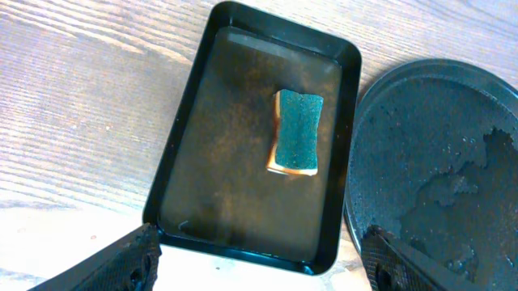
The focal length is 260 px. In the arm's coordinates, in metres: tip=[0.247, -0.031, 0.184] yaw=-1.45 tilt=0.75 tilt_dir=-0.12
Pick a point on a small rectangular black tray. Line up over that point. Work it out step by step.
Small rectangular black tray: pixel (231, 210)
Where the gripper would land: (219, 225)
Offset right in the picture ≈ 0.011 m
Offset up in the picture ≈ 0.016 m
Picture right, in the arm's axes = (cos(yaw), sin(yaw)) = (cos(-1.45), sin(-1.45)) = (0.121, -0.993)
Picture up, in the arm's axes = (-sin(yaw), cos(yaw)) = (0.993, 0.121)
Move = offset right × picture right + offset up × picture up = 0.011 × (0.121, -0.993) + 0.016 × (0.993, 0.121) = (0.017, -0.009) m
New position = tip + move = (0.247, -0.031) + (0.017, -0.009) = (0.264, -0.040) m
Distance to move = √(0.017² + (-0.009)²) = 0.019 m
Lined up already (within 0.02 m)? 0.019 < 0.02, so yes
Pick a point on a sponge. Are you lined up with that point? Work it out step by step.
Sponge: pixel (292, 160)
Where the gripper would land: (219, 225)
Offset right in the picture ≈ 0.072 m
Offset up in the picture ≈ 0.069 m
Picture right, in the arm's axes = (cos(yaw), sin(yaw)) = (cos(-1.45), sin(-1.45)) = (0.121, -0.993)
Picture up, in the arm's axes = (-sin(yaw), cos(yaw)) = (0.993, 0.121)
Move = offset right × picture right + offset up × picture up = 0.072 × (0.121, -0.993) + 0.069 × (0.993, 0.121) = (0.077, -0.063) m
New position = tip + move = (0.247, -0.031) + (0.077, -0.063) = (0.324, -0.094) m
Distance to move = √(0.077² + (-0.063)²) = 0.099 m
Lined up (within 0.02 m)? 0.099 ≥ 0.02, so no
